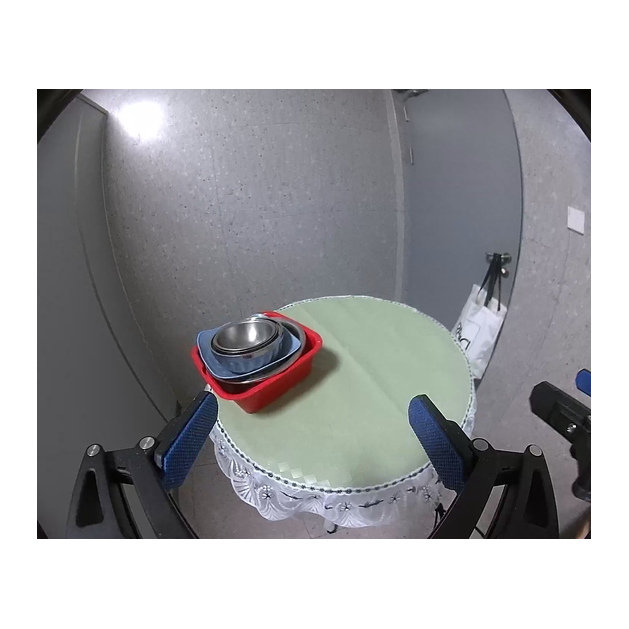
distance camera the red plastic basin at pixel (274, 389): 356 millimeters.
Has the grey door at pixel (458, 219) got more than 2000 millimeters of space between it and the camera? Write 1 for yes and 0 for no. 0
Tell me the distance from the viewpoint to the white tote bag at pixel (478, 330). 836 millimeters.
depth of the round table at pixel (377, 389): 371 millimeters.
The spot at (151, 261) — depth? 1054 millimeters.
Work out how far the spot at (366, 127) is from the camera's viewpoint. 1080 millimeters.
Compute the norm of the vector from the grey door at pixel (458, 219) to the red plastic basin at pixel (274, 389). 1242 millimeters.
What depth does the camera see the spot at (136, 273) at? 1043 millimeters.
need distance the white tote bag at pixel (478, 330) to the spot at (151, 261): 1703 millimeters.
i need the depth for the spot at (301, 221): 1246 millimeters.
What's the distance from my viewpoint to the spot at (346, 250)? 1412 millimeters.
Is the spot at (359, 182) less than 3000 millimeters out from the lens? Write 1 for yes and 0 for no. 1
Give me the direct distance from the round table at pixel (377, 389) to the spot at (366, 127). 1507 millimeters.
